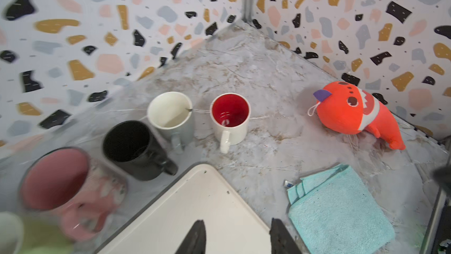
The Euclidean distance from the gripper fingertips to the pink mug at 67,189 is 35.6 centimeters.
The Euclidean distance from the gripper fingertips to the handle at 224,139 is 26.4 centimeters.
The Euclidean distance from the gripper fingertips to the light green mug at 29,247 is 32.3 centimeters.
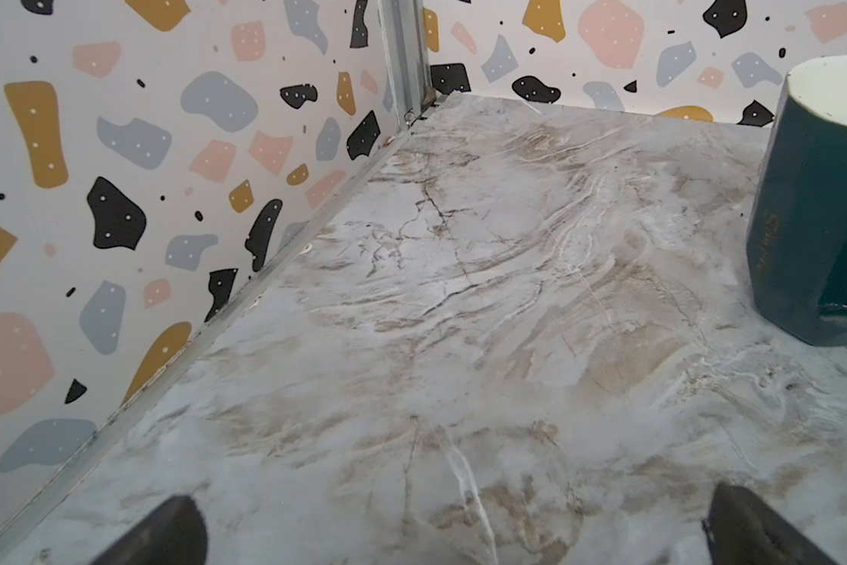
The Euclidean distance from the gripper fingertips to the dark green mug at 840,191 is 19.7 centimeters.
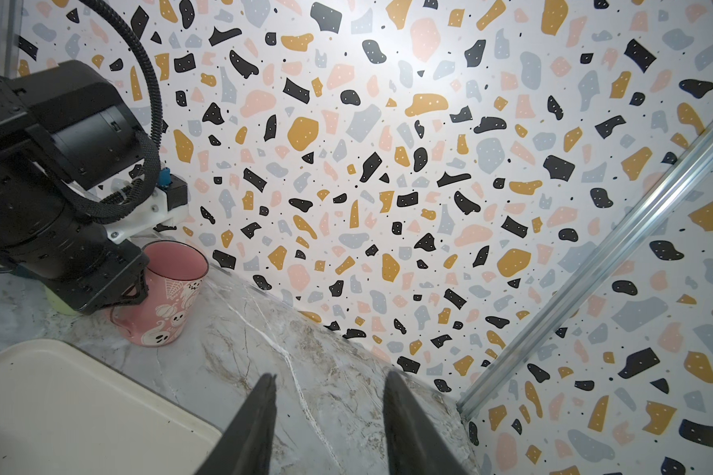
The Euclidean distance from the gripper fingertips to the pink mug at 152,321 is 35.7 centimeters.
